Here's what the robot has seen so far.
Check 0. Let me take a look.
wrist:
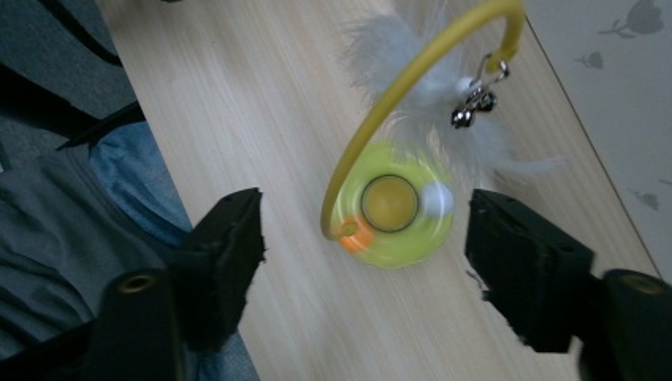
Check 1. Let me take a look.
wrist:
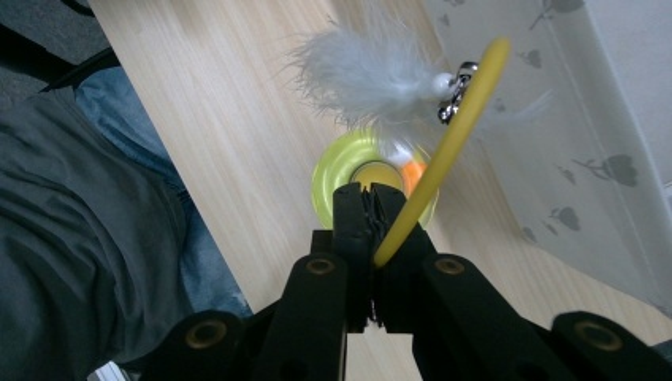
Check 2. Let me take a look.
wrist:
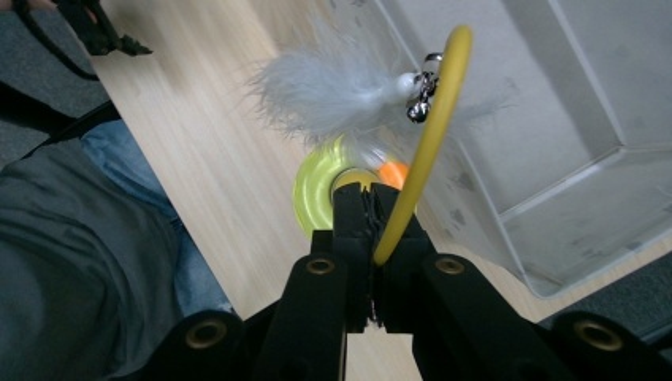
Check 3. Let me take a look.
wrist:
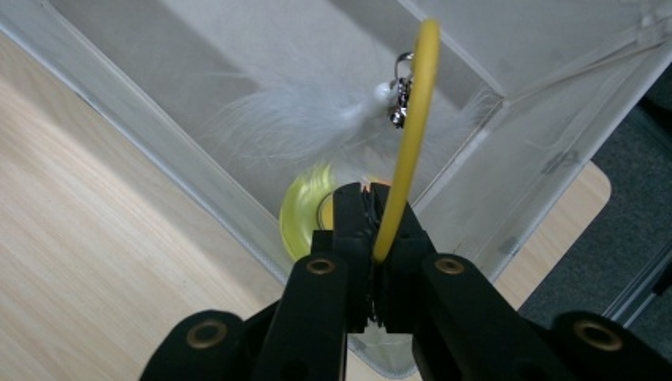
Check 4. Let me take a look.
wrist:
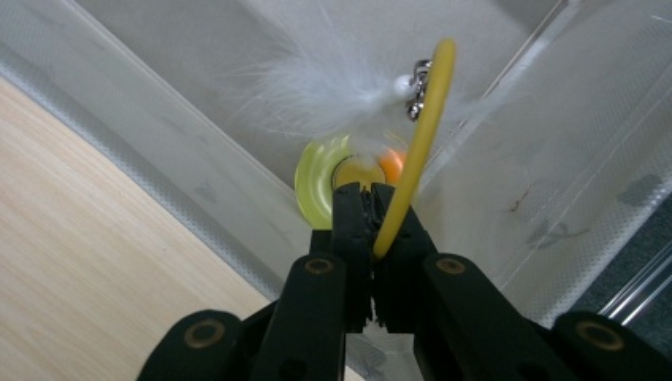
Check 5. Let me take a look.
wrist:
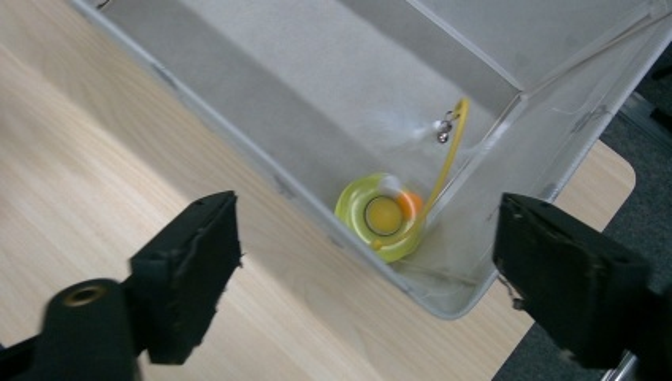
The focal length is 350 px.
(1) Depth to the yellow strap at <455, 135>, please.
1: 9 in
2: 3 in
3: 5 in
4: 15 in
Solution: 4: 15 in
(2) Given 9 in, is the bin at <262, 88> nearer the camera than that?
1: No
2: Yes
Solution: 1: No
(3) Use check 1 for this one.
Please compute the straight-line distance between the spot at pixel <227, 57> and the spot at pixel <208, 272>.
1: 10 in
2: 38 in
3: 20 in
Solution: 1: 10 in
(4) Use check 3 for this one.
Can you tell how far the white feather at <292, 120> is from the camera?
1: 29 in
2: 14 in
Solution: 2: 14 in
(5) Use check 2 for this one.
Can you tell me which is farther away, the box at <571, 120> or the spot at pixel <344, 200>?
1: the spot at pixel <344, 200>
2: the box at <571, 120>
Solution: 2: the box at <571, 120>
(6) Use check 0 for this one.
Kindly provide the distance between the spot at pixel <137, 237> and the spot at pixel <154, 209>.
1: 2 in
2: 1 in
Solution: 2: 1 in
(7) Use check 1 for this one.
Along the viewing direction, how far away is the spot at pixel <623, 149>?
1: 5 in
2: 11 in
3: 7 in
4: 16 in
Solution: 3: 7 in
